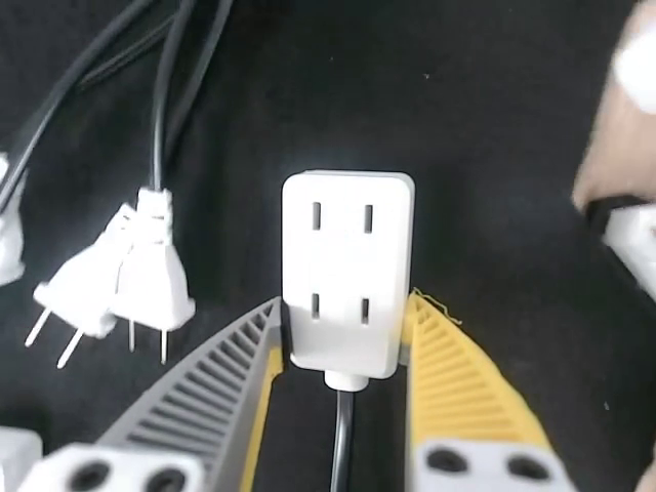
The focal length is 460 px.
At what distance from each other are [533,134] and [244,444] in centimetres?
12.3

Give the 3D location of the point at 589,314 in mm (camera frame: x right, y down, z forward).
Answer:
(83, 23, 143)

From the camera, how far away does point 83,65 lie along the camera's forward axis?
0.15 m

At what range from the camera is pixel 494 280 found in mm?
146

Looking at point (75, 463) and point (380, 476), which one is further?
point (380, 476)

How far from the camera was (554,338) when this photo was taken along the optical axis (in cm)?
14.4

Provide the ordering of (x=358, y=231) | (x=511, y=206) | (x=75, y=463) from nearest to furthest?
(x=75, y=463), (x=358, y=231), (x=511, y=206)

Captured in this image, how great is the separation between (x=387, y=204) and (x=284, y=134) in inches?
2.21

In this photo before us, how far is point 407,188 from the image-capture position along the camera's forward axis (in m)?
0.11

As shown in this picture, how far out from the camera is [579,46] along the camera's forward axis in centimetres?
14.6

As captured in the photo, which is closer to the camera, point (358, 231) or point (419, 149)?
point (358, 231)

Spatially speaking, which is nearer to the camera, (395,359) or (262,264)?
(395,359)

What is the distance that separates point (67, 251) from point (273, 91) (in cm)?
9.0

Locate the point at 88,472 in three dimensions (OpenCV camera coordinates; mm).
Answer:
(-35, 35, 71)

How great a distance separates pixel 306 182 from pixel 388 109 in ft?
0.17

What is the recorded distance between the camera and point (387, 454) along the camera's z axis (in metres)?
0.15

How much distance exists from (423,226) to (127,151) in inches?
4.08

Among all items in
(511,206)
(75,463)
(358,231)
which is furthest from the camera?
(511,206)

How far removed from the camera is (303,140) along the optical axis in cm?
15.4

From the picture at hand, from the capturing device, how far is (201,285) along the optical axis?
0.514ft

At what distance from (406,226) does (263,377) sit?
0.162ft

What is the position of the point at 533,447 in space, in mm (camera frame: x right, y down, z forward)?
(35, 33, 75)

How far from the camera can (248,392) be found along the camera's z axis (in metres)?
0.09
